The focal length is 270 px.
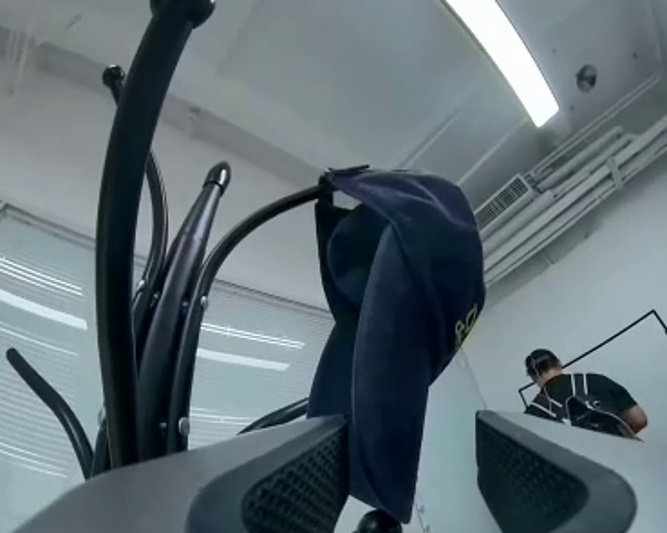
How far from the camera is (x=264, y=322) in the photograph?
1.42 metres

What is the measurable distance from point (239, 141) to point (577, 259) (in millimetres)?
2974

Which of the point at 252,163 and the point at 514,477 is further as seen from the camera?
the point at 252,163

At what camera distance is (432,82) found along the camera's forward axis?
62.99 inches

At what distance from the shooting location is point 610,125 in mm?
1464

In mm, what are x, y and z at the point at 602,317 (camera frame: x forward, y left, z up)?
(1458, -2111, -403)

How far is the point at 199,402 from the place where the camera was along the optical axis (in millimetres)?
1043

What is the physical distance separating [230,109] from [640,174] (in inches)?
137.31

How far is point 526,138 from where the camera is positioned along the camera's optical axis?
5.819ft

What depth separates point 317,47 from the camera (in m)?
1.51

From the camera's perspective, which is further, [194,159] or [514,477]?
[194,159]

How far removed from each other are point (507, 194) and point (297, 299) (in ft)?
6.11

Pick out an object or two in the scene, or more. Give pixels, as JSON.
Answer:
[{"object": "cap", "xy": [396, 342]}]

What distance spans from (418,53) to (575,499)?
6.823 ft

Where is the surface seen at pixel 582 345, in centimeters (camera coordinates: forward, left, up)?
(153.0, -196.2, -65.4)

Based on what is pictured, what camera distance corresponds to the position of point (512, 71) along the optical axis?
1.02m

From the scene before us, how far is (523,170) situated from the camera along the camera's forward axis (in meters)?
2.01
